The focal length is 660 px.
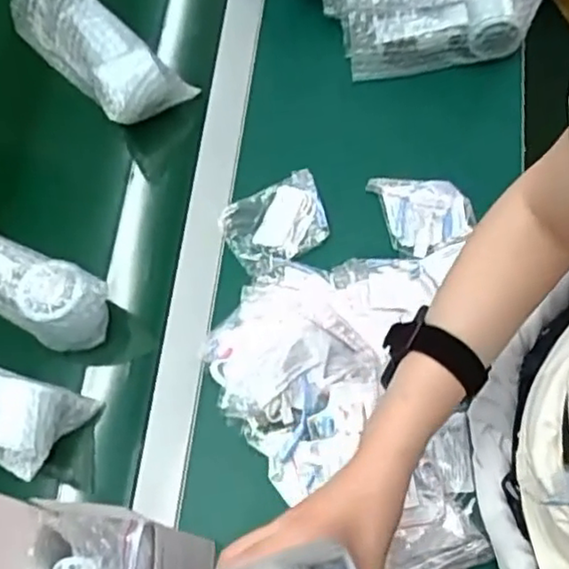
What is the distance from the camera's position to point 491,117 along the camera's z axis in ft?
2.52

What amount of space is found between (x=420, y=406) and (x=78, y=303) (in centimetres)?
32.6

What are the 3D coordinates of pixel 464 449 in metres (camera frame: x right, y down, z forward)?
(0.156, 0.143, 0.550)

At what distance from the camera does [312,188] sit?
2.239 ft

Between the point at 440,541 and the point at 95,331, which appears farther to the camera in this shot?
the point at 95,331

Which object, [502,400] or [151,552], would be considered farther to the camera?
[502,400]

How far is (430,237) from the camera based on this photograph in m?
0.64

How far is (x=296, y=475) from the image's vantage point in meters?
0.58

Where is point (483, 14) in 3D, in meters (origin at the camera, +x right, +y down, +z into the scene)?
(0.204, -0.273, 0.678)

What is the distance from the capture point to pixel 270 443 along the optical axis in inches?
23.07

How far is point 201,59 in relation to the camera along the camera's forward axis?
1062 mm

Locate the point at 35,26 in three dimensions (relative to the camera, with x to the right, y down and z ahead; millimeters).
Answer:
(-254, -266, 764)

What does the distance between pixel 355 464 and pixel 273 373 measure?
0.18 metres

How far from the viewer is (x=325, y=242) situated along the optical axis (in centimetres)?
66.1

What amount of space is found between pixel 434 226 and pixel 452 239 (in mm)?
22

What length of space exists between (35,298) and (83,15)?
31.4 centimetres

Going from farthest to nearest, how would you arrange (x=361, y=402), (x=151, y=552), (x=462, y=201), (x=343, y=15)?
(x=343, y=15), (x=462, y=201), (x=361, y=402), (x=151, y=552)

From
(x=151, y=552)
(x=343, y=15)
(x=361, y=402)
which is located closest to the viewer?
(x=151, y=552)

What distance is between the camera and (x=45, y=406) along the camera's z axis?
1.912ft

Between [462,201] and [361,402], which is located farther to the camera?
[462,201]

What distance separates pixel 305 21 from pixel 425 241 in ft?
1.06

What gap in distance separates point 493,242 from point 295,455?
26.5 cm

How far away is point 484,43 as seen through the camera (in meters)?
0.70
